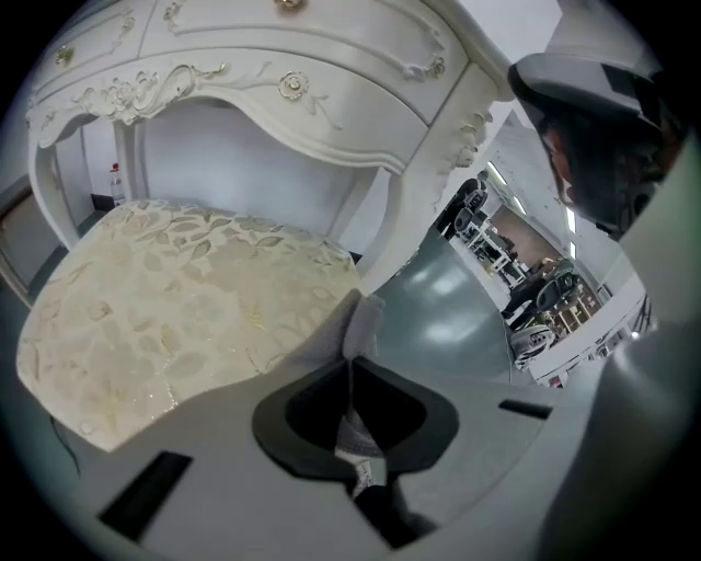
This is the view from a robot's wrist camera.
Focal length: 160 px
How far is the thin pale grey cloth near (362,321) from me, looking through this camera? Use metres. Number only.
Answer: 0.108
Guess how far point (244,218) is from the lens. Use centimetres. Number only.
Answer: 16.5
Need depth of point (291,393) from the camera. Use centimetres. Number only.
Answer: 6.1
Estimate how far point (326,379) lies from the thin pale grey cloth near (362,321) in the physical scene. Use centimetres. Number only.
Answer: 4.3
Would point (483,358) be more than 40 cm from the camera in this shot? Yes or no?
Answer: Yes
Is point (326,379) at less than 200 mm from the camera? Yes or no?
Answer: Yes
